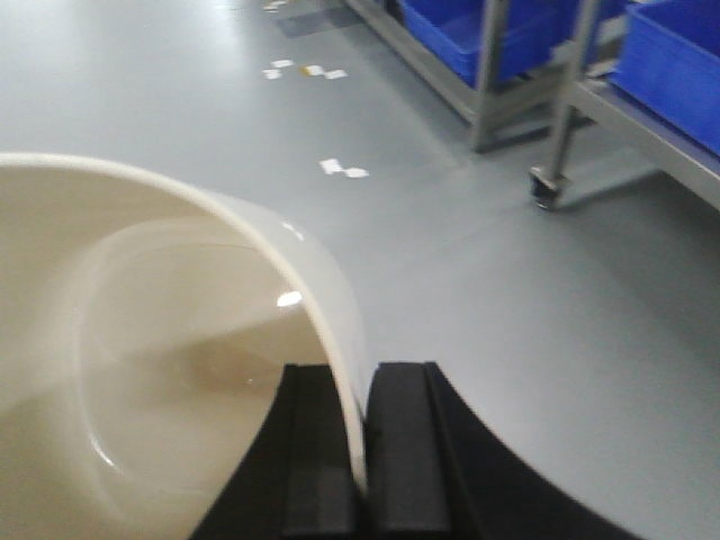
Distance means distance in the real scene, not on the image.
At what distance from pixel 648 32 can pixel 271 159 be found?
102.4 centimetres

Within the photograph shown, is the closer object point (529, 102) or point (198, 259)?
point (198, 259)

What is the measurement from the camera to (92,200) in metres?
0.157

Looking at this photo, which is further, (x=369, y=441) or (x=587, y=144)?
(x=587, y=144)

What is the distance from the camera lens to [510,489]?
3.06 inches

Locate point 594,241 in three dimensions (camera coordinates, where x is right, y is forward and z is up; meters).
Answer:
(0.596, 1.426, 0.023)

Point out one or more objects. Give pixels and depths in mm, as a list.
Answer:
- cream-white smooth plastic bin (170, 339): 198 mm

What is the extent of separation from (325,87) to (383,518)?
6.438 ft

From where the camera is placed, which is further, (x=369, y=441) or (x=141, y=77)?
(x=141, y=77)

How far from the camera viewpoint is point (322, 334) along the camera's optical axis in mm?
114

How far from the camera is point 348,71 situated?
201.7 cm

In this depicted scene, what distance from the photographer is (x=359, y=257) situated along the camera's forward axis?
4.626 ft

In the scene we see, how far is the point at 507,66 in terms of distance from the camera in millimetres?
1702

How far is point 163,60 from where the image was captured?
2.105 m

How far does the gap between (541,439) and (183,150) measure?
1.294m

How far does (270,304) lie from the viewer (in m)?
0.201

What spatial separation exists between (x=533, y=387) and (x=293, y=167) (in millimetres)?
919

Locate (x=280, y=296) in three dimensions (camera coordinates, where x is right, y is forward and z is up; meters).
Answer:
(-0.029, 0.202, -0.017)
